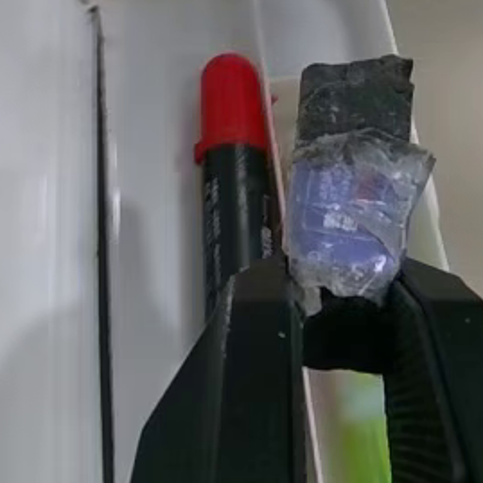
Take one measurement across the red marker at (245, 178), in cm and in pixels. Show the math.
Physical size ≈ 1.9 cm
Edge pixels: (201, 182), (273, 177)
Size in pixels = √((273 − 201)² + (182 − 177)²) = 72 px
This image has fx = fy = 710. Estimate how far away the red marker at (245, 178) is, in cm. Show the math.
Distance from the camera = focal length × physical size / size in pixels = 710 × 1.9 / 72 = 18.7 cm
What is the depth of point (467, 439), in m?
0.06
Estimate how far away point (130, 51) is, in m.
0.20
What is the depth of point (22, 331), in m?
0.16
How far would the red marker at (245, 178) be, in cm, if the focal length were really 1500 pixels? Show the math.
Distance from the camera = focal length × physical size / size in pixels = 1500 × 1.9 / 72 = 39.6 cm
